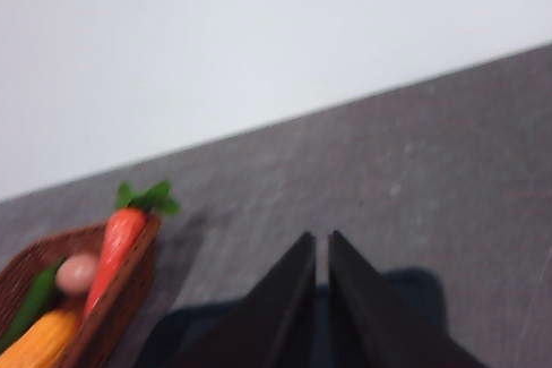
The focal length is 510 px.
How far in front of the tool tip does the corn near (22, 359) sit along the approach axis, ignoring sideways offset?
around 22.4 cm
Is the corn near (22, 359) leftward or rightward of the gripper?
left
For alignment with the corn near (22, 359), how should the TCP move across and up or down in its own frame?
left by 24.9 cm, down by 26.7 cm
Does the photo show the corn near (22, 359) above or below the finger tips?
below
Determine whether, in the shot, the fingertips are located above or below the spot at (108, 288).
above
